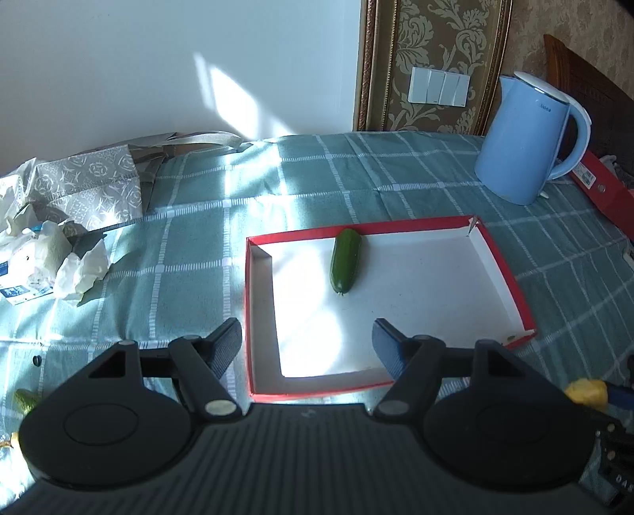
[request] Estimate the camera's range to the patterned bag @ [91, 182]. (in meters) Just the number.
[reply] 0.358
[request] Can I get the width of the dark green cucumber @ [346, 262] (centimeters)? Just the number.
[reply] 3.1
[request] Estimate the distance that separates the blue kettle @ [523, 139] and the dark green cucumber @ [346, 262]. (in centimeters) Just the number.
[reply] 39.5
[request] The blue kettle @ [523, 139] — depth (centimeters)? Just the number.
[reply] 38.2
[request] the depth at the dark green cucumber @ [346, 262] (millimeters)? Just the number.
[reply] 323
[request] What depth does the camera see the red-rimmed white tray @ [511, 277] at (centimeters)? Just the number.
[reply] 30.1
